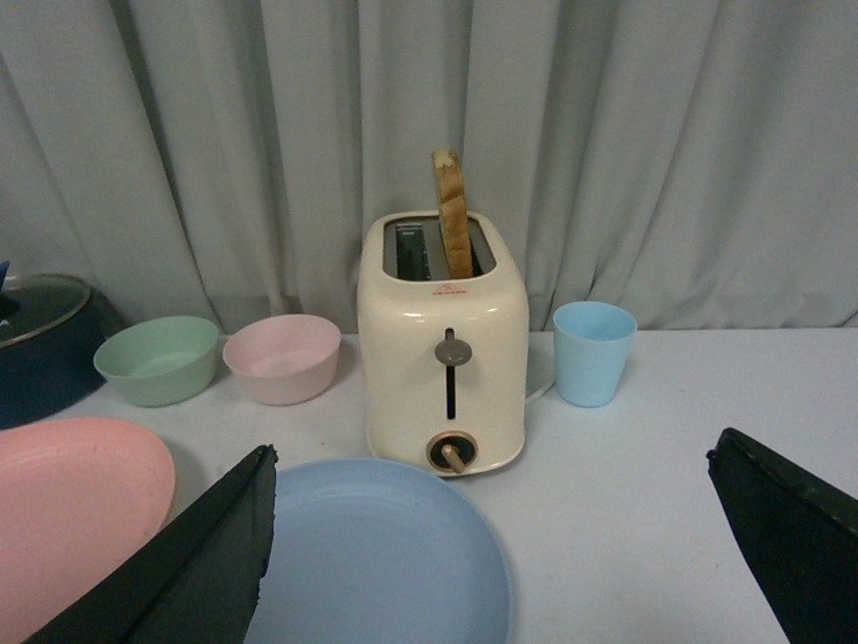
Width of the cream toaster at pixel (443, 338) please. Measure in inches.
approximately 4.8 in

